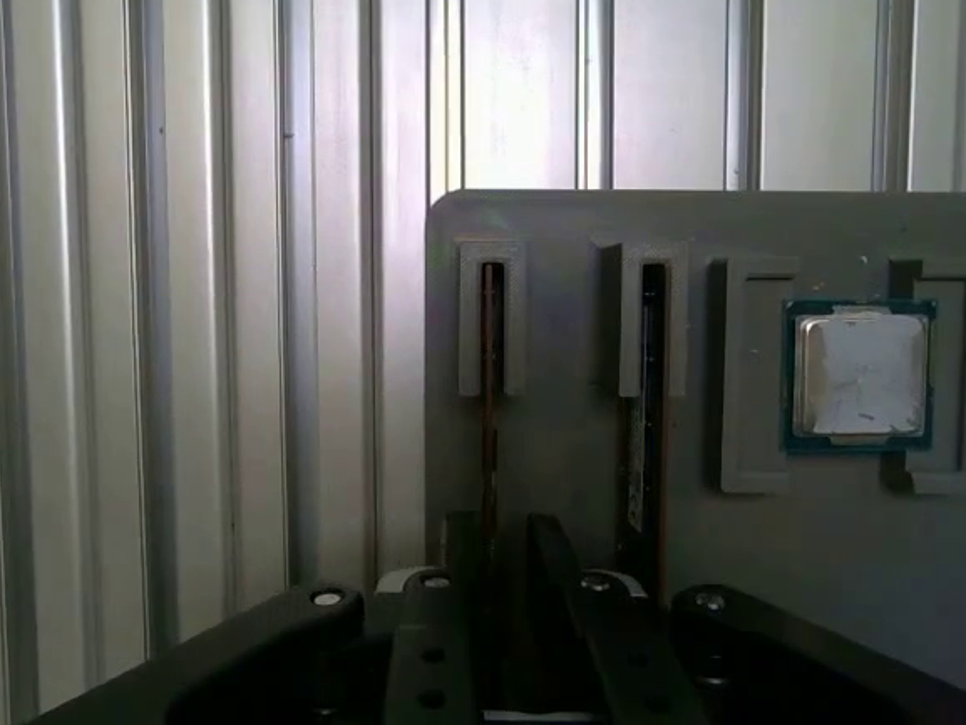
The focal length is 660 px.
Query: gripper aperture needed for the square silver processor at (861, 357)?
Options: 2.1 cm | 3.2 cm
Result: 3.2 cm
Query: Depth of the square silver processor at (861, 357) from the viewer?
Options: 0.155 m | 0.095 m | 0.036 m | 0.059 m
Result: 0.155 m
